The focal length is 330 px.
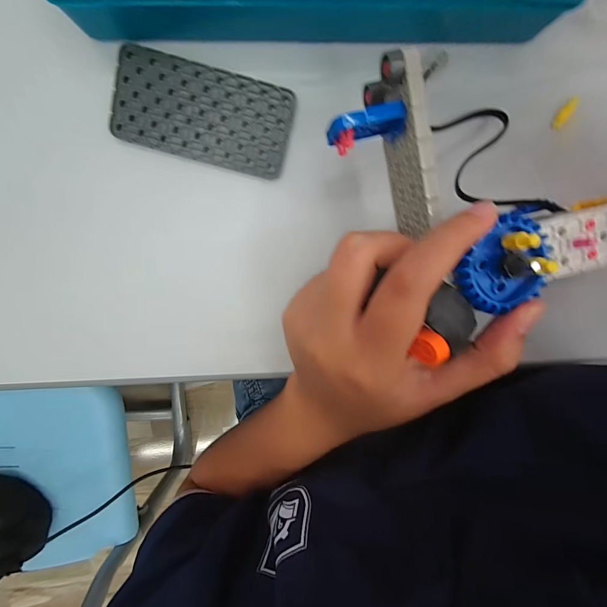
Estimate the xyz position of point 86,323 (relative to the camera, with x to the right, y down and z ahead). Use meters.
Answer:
(-0.215, 0.020, 0.328)

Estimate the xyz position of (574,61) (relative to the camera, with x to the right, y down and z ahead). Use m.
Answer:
(0.156, -0.139, 0.194)

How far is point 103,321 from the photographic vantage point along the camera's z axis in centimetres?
34.7

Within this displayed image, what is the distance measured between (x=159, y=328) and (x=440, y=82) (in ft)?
1.21

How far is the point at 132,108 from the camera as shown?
190 mm

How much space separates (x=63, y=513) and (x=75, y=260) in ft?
1.60

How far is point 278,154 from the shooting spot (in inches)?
7.88

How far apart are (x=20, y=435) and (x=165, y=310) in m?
0.37

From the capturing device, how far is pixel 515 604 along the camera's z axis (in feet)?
0.46

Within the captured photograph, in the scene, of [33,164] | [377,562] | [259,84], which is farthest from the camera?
[33,164]

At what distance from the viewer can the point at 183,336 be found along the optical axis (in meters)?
0.44

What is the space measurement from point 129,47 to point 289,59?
8.7cm

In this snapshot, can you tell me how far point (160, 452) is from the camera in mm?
932

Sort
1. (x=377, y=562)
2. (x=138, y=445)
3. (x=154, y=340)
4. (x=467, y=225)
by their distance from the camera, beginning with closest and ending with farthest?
(x=467, y=225), (x=377, y=562), (x=154, y=340), (x=138, y=445)

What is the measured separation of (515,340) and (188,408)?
2.929 feet

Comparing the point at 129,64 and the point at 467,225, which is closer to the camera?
the point at 467,225

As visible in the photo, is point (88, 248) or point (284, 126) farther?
point (88, 248)

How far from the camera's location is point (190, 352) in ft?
1.46

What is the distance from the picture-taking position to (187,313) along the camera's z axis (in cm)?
44.1

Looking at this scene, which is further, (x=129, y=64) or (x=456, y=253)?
(x=129, y=64)

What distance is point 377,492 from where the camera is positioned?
0.664 feet

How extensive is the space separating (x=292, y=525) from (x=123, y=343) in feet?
0.91

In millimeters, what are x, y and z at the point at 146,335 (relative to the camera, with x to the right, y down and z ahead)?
(-187, 39, 395)
